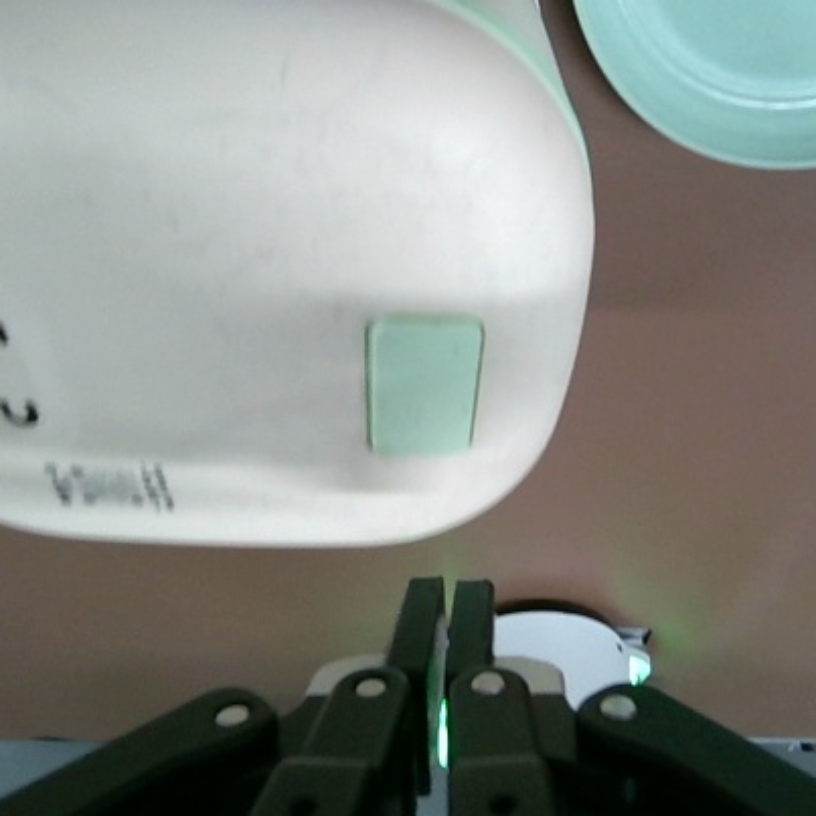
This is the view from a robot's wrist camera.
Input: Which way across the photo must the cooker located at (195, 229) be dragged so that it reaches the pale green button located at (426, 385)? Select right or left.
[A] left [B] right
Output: [B]
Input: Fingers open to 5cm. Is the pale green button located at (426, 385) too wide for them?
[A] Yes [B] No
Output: [B]
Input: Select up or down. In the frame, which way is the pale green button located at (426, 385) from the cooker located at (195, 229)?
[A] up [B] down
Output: [B]
